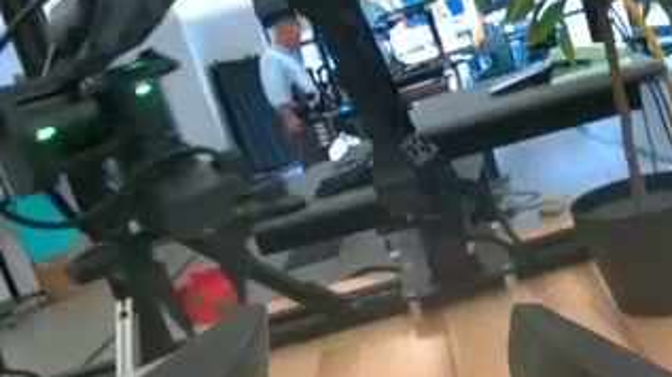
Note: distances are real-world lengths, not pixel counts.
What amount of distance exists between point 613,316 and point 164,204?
400 millimetres

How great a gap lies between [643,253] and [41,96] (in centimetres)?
47.4

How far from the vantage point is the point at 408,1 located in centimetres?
490.6

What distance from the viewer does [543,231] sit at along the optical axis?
85.2 centimetres

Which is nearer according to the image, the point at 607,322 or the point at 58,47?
the point at 58,47

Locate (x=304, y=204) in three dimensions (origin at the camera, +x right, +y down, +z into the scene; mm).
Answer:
(-57, 30, 1254)

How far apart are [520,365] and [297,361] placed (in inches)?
26.10

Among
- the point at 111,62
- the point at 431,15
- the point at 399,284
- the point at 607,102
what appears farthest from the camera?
the point at 431,15

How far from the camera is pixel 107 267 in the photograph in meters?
0.503

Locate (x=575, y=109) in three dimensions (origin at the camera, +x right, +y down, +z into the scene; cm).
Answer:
(36.4, -12.0, 104.7)

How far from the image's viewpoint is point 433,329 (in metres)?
0.707

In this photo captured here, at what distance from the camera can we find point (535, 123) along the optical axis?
1.068 metres

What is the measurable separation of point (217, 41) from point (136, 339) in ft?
14.399

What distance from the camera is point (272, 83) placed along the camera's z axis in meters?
4.403

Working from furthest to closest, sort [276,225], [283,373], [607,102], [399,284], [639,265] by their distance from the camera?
[276,225] > [607,102] > [399,284] > [283,373] > [639,265]

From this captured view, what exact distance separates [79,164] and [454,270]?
0.426m

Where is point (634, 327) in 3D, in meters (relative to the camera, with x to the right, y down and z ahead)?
(0.252, 0.117, 0.574)

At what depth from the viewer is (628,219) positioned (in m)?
0.549

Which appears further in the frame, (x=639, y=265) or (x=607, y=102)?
(x=607, y=102)

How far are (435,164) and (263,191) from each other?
24.7 cm

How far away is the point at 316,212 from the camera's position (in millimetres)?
1212

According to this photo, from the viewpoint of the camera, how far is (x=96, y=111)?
49.1 cm
